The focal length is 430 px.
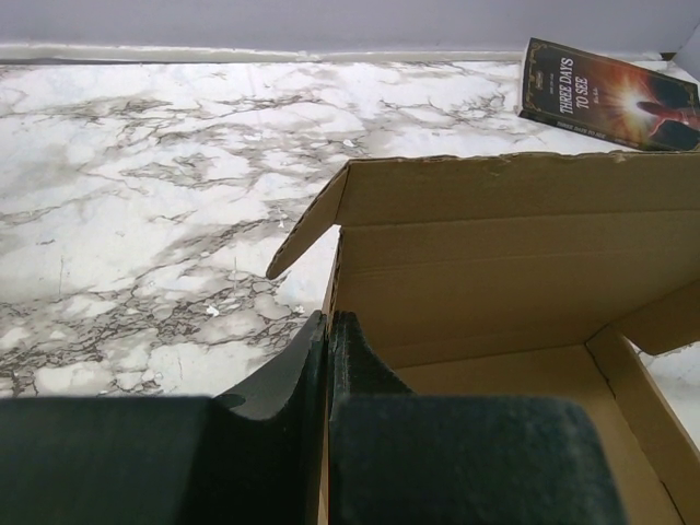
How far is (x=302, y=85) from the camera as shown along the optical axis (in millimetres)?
443

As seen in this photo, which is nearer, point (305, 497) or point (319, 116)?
point (305, 497)

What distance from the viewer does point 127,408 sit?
0.107 feet

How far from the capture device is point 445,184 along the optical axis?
13.2 centimetres

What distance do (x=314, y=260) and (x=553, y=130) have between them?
12.35 inches

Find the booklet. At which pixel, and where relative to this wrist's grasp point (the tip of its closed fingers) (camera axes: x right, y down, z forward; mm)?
(608, 94), offset (302, -219, 342)

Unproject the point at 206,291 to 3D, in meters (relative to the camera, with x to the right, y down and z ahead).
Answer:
(-0.097, 0.015, 0.281)

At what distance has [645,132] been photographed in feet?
1.501

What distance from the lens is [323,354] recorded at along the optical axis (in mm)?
104

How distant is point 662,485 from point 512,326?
12.6 centimetres

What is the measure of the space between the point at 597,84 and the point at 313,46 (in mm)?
338

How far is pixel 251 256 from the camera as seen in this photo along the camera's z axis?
0.995ft

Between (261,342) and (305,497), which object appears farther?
(261,342)

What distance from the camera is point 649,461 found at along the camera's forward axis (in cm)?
24.8

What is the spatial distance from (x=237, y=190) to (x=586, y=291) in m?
0.255

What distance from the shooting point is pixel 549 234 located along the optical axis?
6.44 inches

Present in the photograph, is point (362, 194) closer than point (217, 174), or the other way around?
point (362, 194)

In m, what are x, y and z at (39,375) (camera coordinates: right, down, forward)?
(-0.175, 0.060, 0.236)
